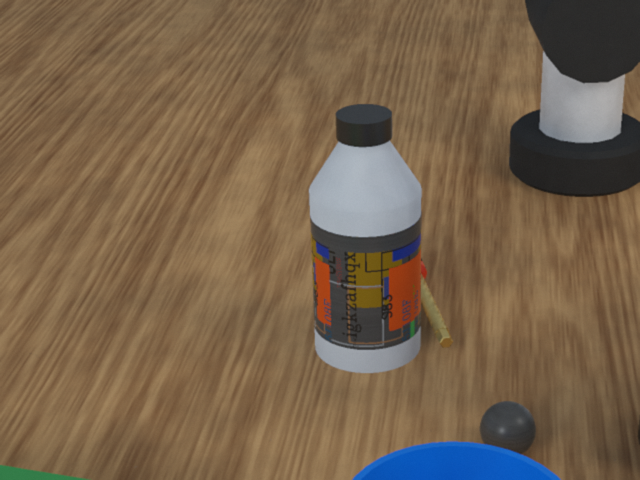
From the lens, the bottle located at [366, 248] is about 659 mm away.
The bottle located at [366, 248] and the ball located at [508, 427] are 122 mm apart.
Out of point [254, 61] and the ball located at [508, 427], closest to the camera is the ball located at [508, 427].
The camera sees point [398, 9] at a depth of 1332 mm.
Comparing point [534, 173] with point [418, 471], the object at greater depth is point [534, 173].
